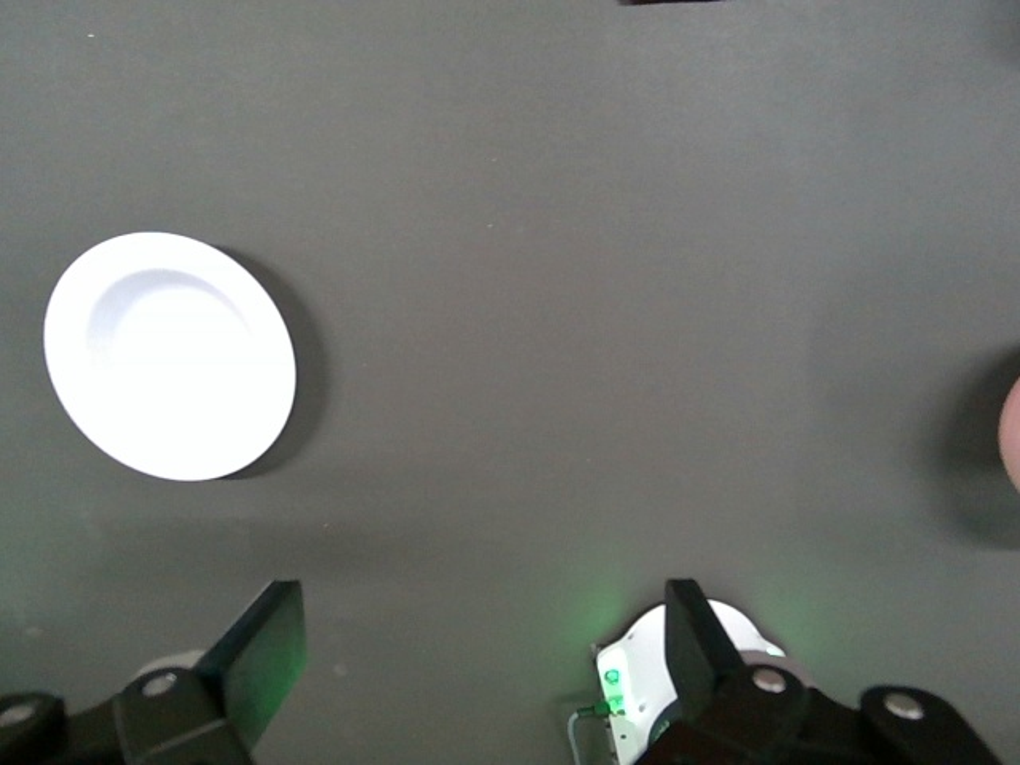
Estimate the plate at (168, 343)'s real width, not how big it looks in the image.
22.2 centimetres

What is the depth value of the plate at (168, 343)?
55.2 centimetres

